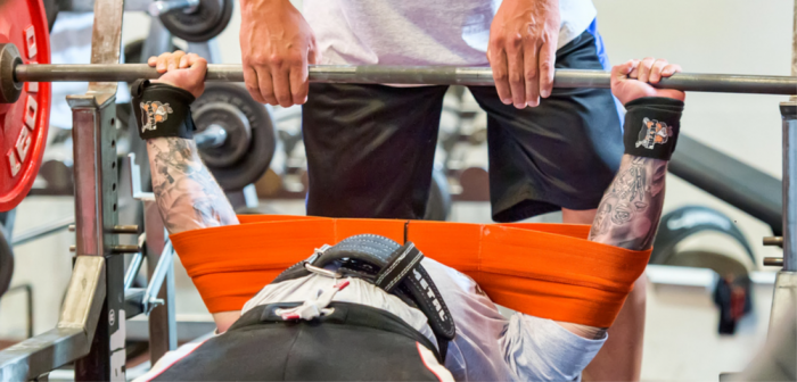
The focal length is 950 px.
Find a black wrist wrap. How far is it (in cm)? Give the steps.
Location: (162, 110)
Endpoints: (131, 90), (192, 131)
Apparent span = √((192 − 131)² + (131 − 90)²) = 73 px
True span ≈ 11.7 cm
Distance from the camera = focal length × true span / apparent span = 950 × 11.7 / 73 = 152.3 cm
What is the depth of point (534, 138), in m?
1.616
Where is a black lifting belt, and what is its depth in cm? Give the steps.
Location: (387, 275)
Endpoints: (328, 248), (453, 321)
Apparent span = √((453 − 328)² + (321 − 248)²) = 145 px
True span ≈ 19.1 cm
Distance from the camera = focal length × true span / apparent span = 950 × 19.1 / 145 = 125.1 cm
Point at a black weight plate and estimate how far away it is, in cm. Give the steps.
Location: (257, 140)
Endpoints: (230, 83), (252, 182)
Apparent span = √((252 − 230)² + (182 − 83)²) = 101 px
True span ≈ 26.5 cm
Distance from the camera = focal length × true span / apparent span = 950 × 26.5 / 101 = 249.3 cm
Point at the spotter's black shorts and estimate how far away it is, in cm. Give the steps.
Location: (403, 146)
Endpoints: (307, 155), (622, 134)
Apparent span = √((622 − 307)² + (155 − 134)²) = 316 px
True span ≈ 56.6 cm
Distance from the camera = focal length × true span / apparent span = 950 × 56.6 / 316 = 170.2 cm
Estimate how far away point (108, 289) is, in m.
1.562
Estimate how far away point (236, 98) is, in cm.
249.3
